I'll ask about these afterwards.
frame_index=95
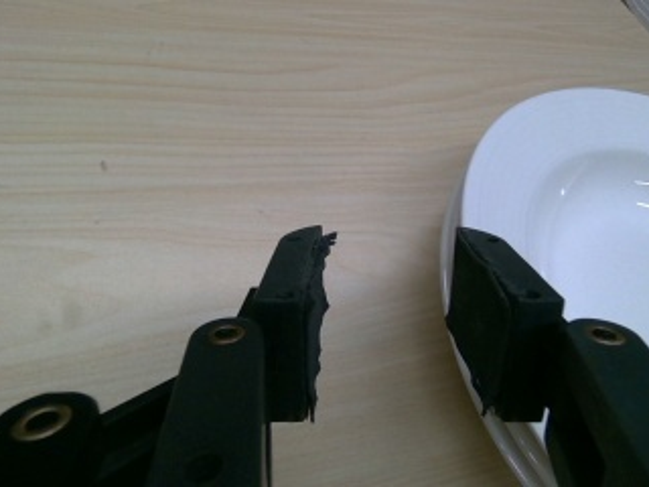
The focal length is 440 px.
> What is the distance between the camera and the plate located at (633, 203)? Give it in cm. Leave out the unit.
21.0
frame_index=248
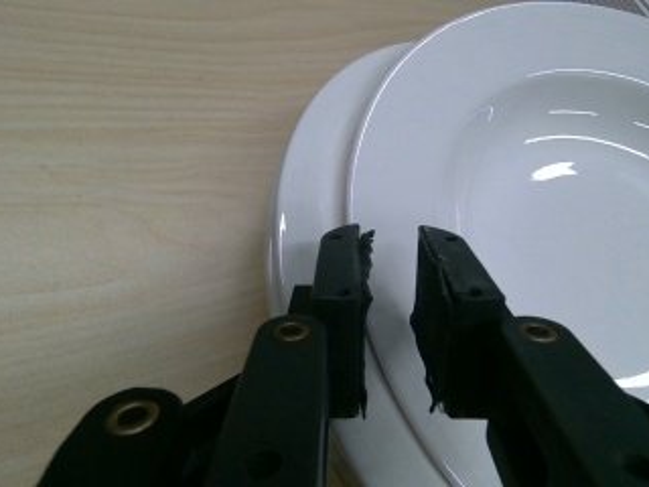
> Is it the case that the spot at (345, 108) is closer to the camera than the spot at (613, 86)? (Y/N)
Y
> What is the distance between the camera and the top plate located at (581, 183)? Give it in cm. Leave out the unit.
17.7
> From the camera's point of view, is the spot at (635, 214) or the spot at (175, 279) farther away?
spot at (635, 214)
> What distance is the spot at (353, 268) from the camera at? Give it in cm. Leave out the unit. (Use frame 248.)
8.3
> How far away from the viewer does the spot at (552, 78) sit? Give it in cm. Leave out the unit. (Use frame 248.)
16.6
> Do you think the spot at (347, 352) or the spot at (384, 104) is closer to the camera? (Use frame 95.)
spot at (347, 352)
